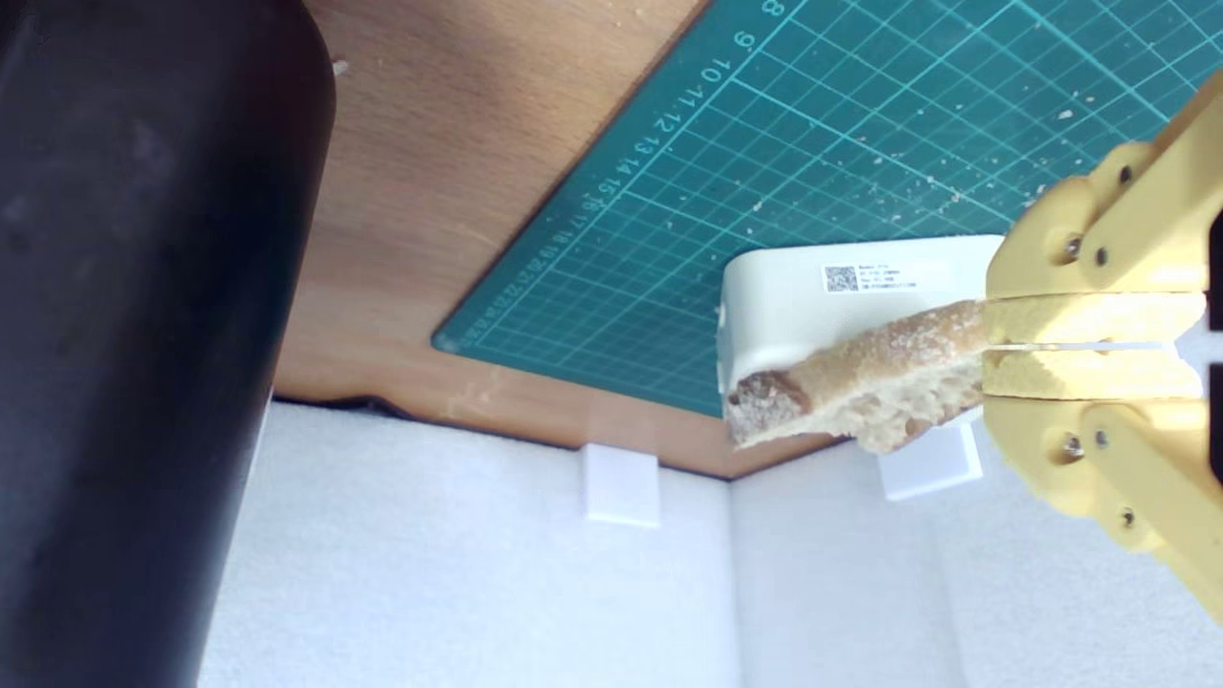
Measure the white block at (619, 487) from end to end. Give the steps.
Physical span: about 6.4 cm
Edges: (615, 522), (624, 449)
Span in the image = sqrt((624 - 615)^2 + (522 - 449)^2) = 74 px
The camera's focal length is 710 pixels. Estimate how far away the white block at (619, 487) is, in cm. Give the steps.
Depth = focal length * physical span / span in the image = 710 * 6.4 / 74 = 61.4 cm
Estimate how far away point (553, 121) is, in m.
0.281
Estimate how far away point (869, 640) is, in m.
0.535
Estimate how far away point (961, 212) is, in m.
0.321
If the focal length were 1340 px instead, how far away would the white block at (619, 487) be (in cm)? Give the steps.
Depth = focal length * physical span / span in the image = 1340 * 6.4 / 74 = 115.9 cm
